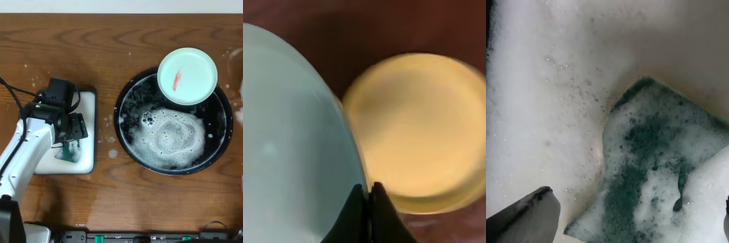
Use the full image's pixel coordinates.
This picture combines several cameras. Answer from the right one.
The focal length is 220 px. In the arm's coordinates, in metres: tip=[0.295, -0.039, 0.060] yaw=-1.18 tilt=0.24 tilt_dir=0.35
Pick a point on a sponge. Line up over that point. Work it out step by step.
Sponge: at (653, 162)
Going straight down, the gripper lands at: (638, 159)
Error right in the image ≈ 0.009 m
Error up in the image ≈ -0.003 m
Image right, in the arm's axes = (cos(yaw), sin(yaw)) = (cos(-1.18), sin(-1.18)) = (0.381, -0.925)
Image up, in the arm's axes = (-sin(yaw), cos(yaw)) = (0.925, 0.381)
Move = error right × image right + error up × image up = 0.009 × (0.381, -0.925) + (-0.003) × (0.925, 0.381) = (0.001, -0.009) m
Goal = tip + move = (0.295, -0.039) + (0.001, -0.009) = (0.296, -0.048) m
Length of the move = √(0.001² + (-0.009)²) = 0.009 m
Lined up before moving (within 0.02 m)? 0.009 < 0.02, so yes
